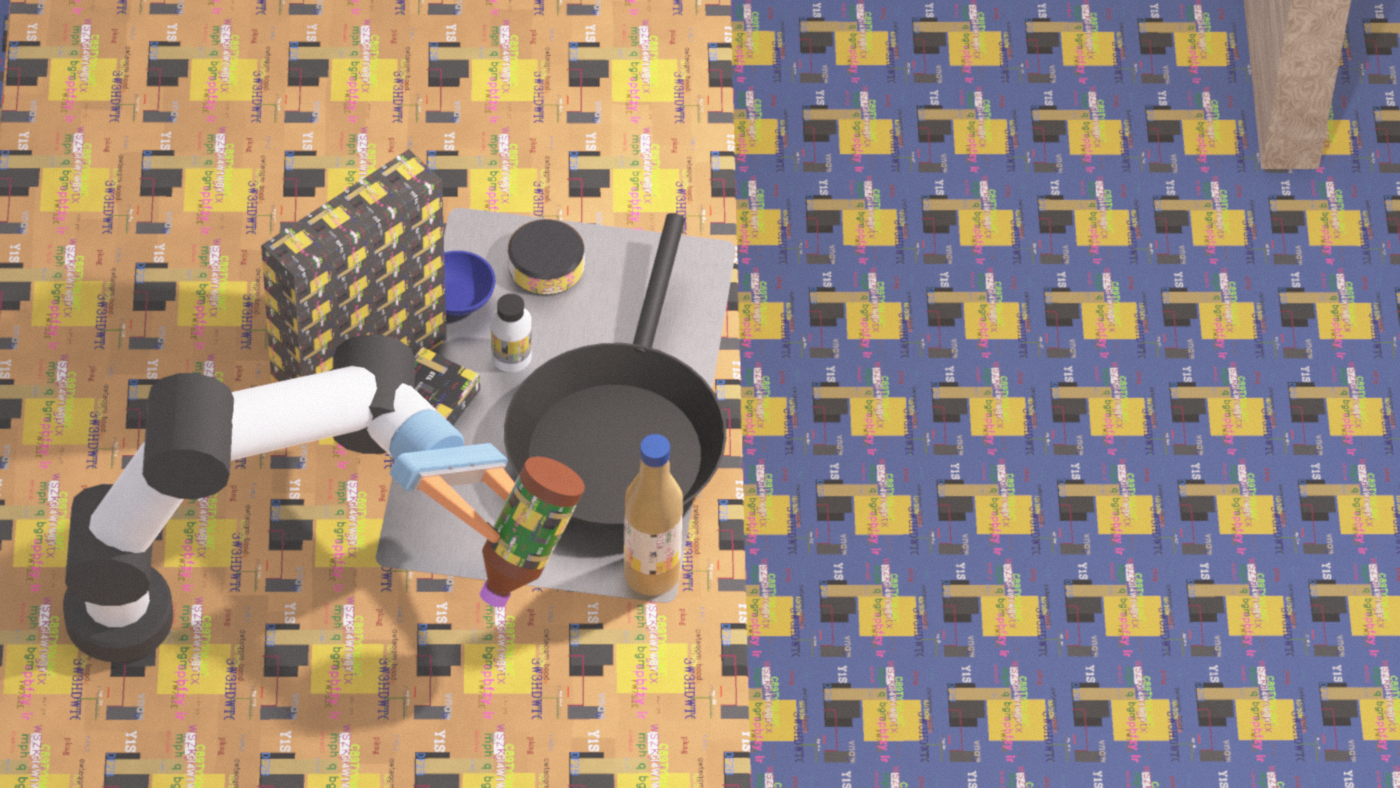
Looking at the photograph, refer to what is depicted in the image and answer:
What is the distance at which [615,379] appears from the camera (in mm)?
5604

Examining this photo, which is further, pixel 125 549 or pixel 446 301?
pixel 446 301

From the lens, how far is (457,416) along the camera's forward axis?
557.3 cm

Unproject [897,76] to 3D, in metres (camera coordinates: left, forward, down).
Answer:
(-0.273, 7.095, -0.438)

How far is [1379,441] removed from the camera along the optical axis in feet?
22.133

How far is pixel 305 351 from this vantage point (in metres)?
5.448

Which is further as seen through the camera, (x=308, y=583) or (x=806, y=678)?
(x=806, y=678)

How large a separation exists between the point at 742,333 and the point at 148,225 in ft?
4.241

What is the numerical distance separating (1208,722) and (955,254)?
0.798 meters

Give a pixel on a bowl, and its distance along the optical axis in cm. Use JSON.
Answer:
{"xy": [467, 282], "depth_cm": 568.5}

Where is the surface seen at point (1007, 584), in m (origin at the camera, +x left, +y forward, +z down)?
(-0.395, 6.599, 0.245)

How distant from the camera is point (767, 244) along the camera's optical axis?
22.692ft

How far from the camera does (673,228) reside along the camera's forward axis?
565.0cm

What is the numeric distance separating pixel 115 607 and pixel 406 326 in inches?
18.47

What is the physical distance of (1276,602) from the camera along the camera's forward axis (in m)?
6.592

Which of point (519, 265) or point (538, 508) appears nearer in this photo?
point (538, 508)

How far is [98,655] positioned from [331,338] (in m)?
0.419

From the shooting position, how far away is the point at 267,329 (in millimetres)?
5477
